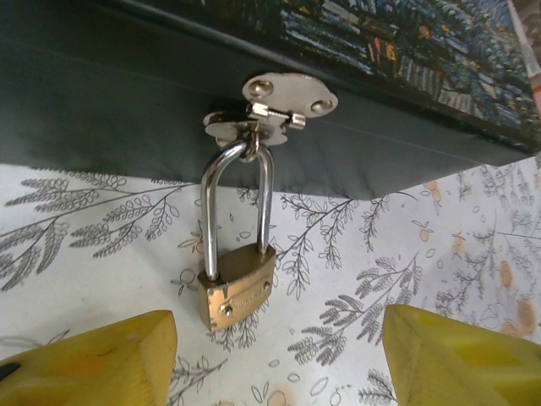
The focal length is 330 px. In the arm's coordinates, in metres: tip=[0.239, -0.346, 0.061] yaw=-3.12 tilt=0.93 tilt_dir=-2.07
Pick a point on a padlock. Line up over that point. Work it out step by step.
Padlock: at (237, 293)
Where the gripper would land: (232, 322)
Offset right in the image ~ -0.003 m
Offset up in the image ~ 0.010 m
Image right, in the arm's axes = (cos(yaw), sin(yaw)) = (cos(-3.12), sin(-3.12)) = (-1.000, -0.022)
Image up, in the arm's axes = (-sin(yaw), cos(yaw)) = (0.022, -1.000)
Move = offset right * image right + offset up * image up = -0.003 * (-1.000, -0.022) + 0.010 * (0.022, -1.000) = (0.003, -0.010) m
Goal = tip + move = (0.239, -0.346) + (0.003, -0.010) = (0.242, -0.356) m
Distance to move = sqrt(0.003**2 + (-0.010)**2) = 0.010 m
Lined up already (within 0.02 m)? 0.010 < 0.02, so yes
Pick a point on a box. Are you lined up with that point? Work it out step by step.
Box: at (118, 93)
Where the gripper would land: (232, 322)
Offset right in the image ~ -0.051 m
Offset up in the image ~ 0.049 m
Image right, in the arm's axes = (cos(yaw), sin(yaw)) = (cos(-3.12), sin(-3.12)) = (-1.000, -0.022)
Image up, in the arm's axes = (-sin(yaw), cos(yaw)) = (0.022, -1.000)
Move = offset right * image right + offset up * image up = -0.051 * (-1.000, -0.022) + 0.049 * (0.022, -1.000) = (0.052, -0.048) m
Goal = tip + move = (0.239, -0.346) + (0.052, -0.048) = (0.291, -0.394) m
Distance to move = sqrt(0.052**2 + (-0.048)**2) = 0.071 m
Lined up (within 0.02 m)? 0.071 >= 0.02, so no
